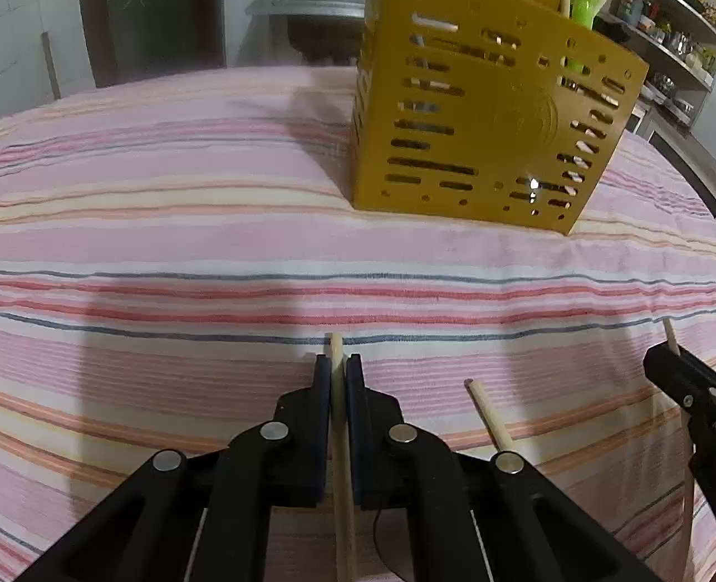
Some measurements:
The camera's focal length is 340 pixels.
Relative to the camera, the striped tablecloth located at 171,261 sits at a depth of 143 millimetres.
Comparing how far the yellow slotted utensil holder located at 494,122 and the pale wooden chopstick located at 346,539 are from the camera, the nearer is the pale wooden chopstick.
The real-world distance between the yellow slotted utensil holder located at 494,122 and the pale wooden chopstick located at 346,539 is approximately 181 millimetres.
